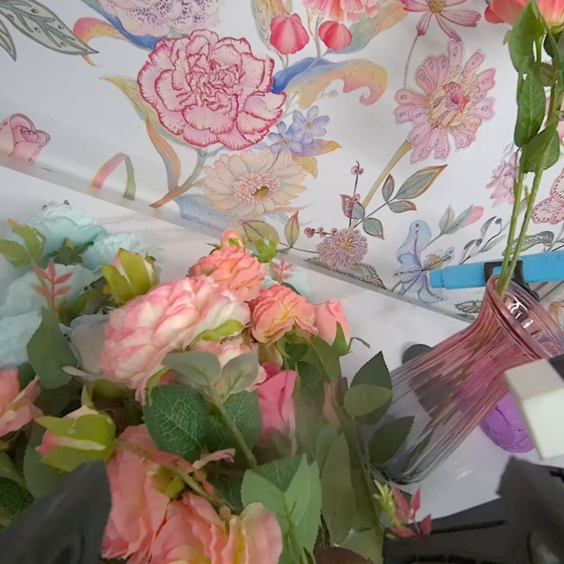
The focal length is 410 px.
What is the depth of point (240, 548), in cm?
18.5
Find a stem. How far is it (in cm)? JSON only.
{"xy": [406, 146], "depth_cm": 57.0}
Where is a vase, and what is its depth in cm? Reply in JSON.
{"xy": [451, 384], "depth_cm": 38.1}
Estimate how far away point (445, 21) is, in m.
0.470
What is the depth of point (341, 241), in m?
0.660
